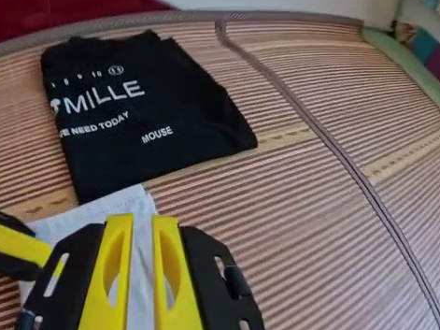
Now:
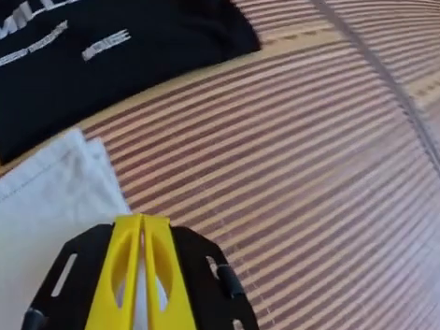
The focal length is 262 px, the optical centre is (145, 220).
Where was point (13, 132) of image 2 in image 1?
[91, 185]
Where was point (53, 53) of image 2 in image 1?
[119, 133]
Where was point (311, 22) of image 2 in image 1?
[293, 125]
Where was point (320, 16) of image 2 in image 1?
[301, 120]
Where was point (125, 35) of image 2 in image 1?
[169, 131]
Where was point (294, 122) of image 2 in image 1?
[277, 196]
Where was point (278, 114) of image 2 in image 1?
[267, 190]
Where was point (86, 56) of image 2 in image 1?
[144, 140]
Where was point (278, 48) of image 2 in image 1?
[269, 145]
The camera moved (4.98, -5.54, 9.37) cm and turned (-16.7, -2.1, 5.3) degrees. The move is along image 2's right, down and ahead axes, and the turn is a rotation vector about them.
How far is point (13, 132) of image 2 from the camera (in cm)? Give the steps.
Same point in image 1: (91, 185)
Lens distortion: too large to triangulate
Depth by eye ≈ 21.1 cm
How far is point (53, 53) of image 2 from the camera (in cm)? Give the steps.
Same point in image 1: (119, 133)
Lens distortion: too large to triangulate
Depth by eye ≈ 22.1 cm
